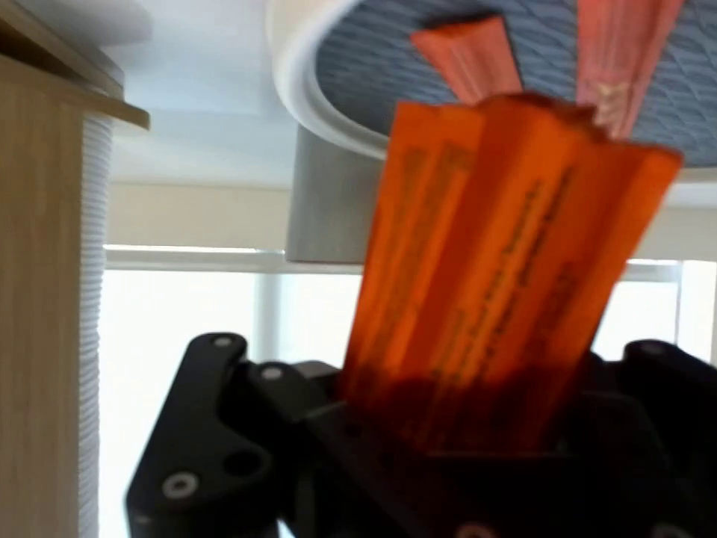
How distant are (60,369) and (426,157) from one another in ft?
0.758

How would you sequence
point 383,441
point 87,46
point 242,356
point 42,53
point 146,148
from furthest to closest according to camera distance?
1. point 146,148
2. point 87,46
3. point 42,53
4. point 242,356
5. point 383,441

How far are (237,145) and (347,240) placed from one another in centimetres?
21.4

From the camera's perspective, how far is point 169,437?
0.094 meters

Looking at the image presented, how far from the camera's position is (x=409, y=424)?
0.094 meters

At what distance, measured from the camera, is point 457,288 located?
0.096m

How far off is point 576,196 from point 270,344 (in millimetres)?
954

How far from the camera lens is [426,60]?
212mm

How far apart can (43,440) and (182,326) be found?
75.0 centimetres

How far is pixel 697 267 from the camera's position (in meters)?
1.129

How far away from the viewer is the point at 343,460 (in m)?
0.088

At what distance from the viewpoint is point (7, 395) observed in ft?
0.744

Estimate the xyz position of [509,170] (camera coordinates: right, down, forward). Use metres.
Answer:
(0.024, -0.015, 0.087)

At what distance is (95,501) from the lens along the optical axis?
306mm

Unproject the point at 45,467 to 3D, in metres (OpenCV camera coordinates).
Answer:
(-0.145, 0.092, 0.248)

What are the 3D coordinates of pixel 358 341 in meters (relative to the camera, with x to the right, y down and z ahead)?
(0.000, 0.015, 0.110)

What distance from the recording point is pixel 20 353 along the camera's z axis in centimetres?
23.2

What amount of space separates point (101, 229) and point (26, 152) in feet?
0.219

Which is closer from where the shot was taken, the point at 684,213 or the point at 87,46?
the point at 87,46

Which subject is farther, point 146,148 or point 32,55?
point 146,148

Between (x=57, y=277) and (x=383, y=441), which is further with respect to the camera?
(x=57, y=277)

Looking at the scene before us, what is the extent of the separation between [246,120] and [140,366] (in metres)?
0.684

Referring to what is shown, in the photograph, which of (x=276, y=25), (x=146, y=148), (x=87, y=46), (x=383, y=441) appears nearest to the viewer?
(x=383, y=441)
